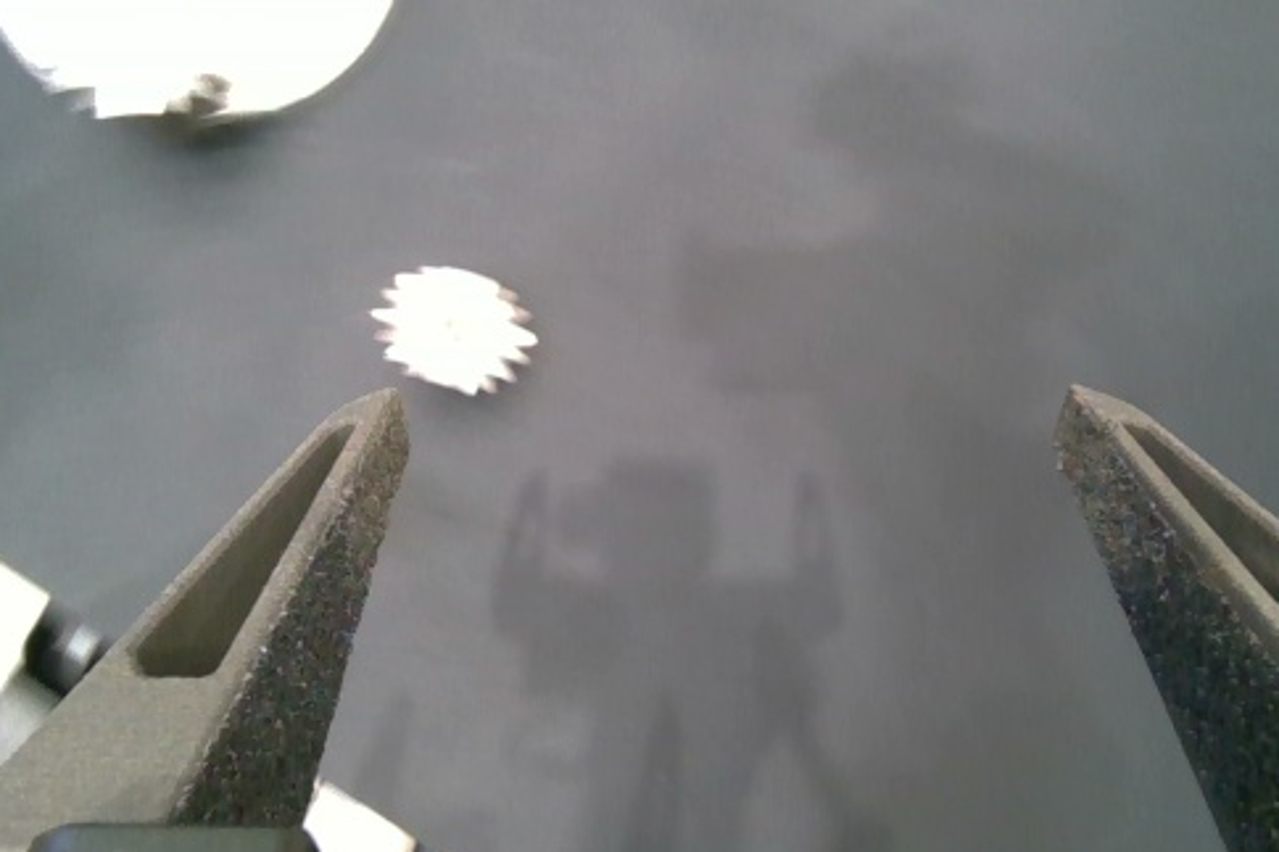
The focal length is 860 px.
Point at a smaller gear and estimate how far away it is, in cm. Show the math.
Position in the image: (457, 328)
Opposite edges: (386, 306), (531, 354)
Size in the image = sqrt((531 - 386)**2 + (354 - 306)**2) = 153 px
Physical size ~ 5.5 cm
Distance from the camera = focal length * physical size / size in the image = 860 * 5.5 / 153 = 30.9 cm
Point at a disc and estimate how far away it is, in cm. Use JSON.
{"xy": [193, 32], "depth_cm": 32.2}
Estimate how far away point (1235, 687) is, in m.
0.09
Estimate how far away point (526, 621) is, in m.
0.33
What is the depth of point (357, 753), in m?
0.33
